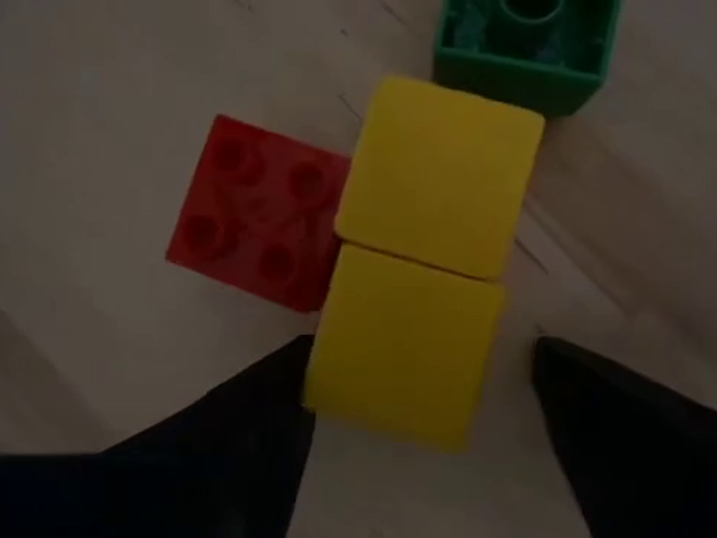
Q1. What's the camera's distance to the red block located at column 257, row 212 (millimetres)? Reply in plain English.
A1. Close to 93 mm.

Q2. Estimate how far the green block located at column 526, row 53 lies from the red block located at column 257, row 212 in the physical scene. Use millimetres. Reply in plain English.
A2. Around 59 mm, point to point.

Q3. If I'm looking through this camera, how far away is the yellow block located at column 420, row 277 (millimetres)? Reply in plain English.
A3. 78 mm or so.

